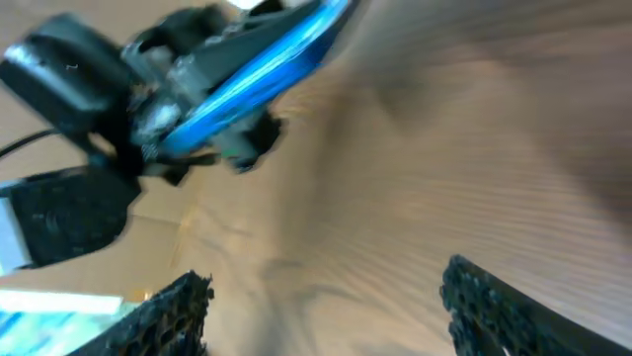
**what is distance of the surface at 47,298 to the camera
A rough figure will do. Answer in a sentence.**
The distance between the lens and the surface at 47,298 is 71cm.

**What's the camera's distance to the surface at 313,297? A rough figure will do. Answer in a sentence.**
The camera sees the surface at 313,297 at a depth of 31cm.

**Can you tell if the surface at 572,130 is more than 40cm away from the camera?**
No.

**The surface at 346,287 or the surface at 197,190, farther from camera? Answer in a sentence.**
Of the surface at 346,287 and the surface at 197,190, the more remote from the camera is the surface at 197,190.

